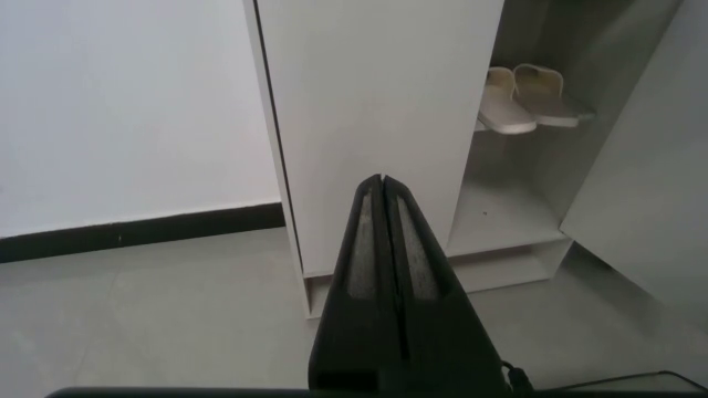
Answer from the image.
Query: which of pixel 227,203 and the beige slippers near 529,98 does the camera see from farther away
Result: pixel 227,203
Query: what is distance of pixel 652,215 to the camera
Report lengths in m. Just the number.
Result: 0.532
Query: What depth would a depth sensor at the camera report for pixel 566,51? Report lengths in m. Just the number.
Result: 0.626
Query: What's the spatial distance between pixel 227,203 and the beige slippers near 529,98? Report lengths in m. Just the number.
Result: 0.642
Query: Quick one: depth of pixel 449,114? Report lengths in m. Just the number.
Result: 0.440
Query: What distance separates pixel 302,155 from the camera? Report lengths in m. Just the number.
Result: 0.433
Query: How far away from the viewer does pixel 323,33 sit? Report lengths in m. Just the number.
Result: 0.348
